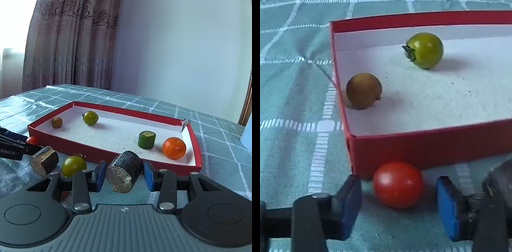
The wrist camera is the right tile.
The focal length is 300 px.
more distant: the brown fruit at (363, 91) or the red cherry tomato at (398, 184)	the brown fruit
the red cherry tomato at (398, 184) width (real)	2.7 centimetres
